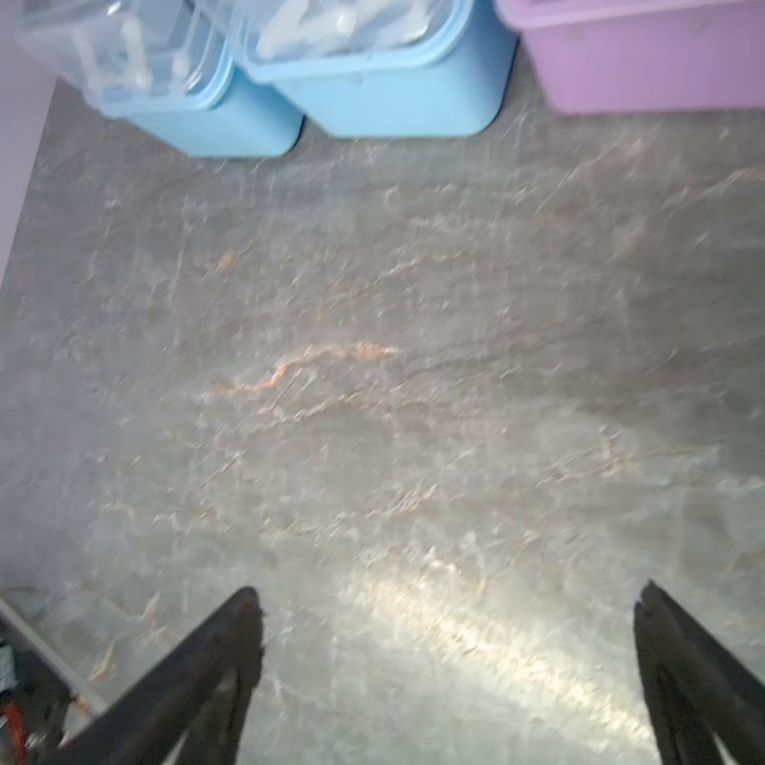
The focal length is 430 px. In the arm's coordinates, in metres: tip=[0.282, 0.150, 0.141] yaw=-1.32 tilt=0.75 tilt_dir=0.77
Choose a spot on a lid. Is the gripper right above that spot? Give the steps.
Lid: pixel (138, 51)
Spot straight below the gripper: (556, 528)
Offset right in the picture ≈ -0.229 m
Offset up in the picture ≈ 0.262 m
Picture right, in the arm's axes = (cos(yaw), sin(yaw)) = (cos(-1.32), sin(-1.32)) = (0.248, -0.969)
Picture up, in the arm's axes = (-sin(yaw), cos(yaw)) = (0.969, 0.248)
Move = offset right × picture right + offset up × picture up = -0.229 × (0.248, -0.969) + 0.262 × (0.969, 0.248) = (0.197, 0.287) m
Target = tip + move = (0.282, 0.150) + (0.197, 0.287) = (0.479, 0.437) m
Distance to move = √(0.197² + 0.287²) = 0.348 m
Lined up (within 0.02 m)? 0.348 ≥ 0.02, so no
